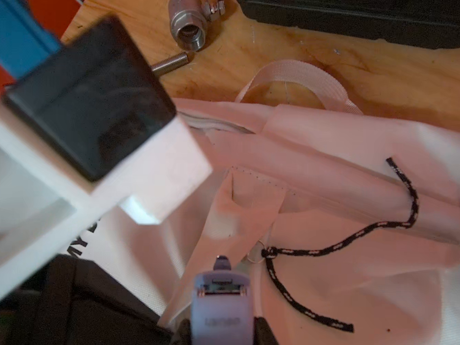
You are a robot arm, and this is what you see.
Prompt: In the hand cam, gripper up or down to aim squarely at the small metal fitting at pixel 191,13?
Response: up

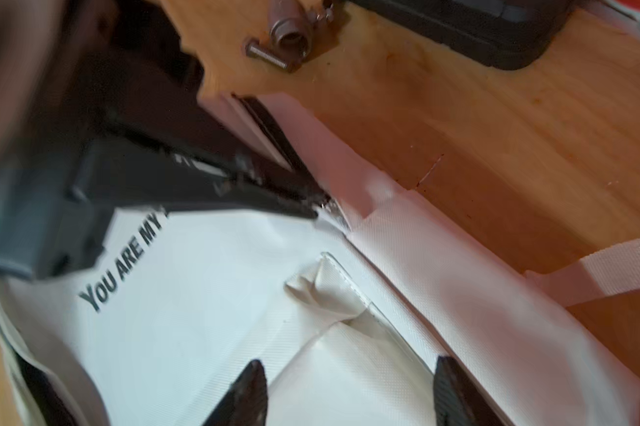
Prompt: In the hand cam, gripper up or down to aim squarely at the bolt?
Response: up

